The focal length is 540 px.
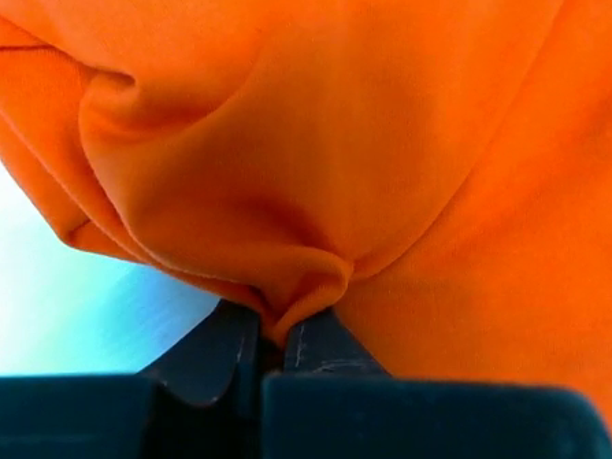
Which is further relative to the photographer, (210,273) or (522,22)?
(522,22)

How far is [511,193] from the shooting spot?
0.469ft

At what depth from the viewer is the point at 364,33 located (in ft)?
0.37

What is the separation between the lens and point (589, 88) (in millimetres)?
147

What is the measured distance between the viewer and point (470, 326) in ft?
0.47

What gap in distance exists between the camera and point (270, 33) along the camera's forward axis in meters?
0.11

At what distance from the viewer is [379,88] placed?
11.8 centimetres

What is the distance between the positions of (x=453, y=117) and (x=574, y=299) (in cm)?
6.2

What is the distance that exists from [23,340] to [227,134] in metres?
0.09

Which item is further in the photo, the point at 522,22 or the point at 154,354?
the point at 154,354

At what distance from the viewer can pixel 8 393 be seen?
3.4 cm

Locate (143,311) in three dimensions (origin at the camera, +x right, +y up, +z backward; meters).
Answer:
(-0.046, -0.023, -0.153)

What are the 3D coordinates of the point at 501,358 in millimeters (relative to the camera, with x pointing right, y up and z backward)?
(53, -35, -144)

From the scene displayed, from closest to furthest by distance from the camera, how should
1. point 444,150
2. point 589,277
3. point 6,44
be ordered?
point 6,44 < point 444,150 < point 589,277

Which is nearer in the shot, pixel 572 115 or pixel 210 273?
pixel 210 273

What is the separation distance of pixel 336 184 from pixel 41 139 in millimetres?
61

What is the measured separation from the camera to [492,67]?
131 mm

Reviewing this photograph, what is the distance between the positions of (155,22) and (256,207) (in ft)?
0.14

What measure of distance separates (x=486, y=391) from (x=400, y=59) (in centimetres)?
9.7

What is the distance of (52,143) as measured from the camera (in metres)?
0.11

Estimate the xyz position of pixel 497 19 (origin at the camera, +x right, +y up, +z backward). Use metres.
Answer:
(0.047, 0.051, -0.129)

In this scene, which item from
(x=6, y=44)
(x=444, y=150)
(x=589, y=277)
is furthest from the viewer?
(x=589, y=277)

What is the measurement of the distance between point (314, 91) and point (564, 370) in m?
0.10
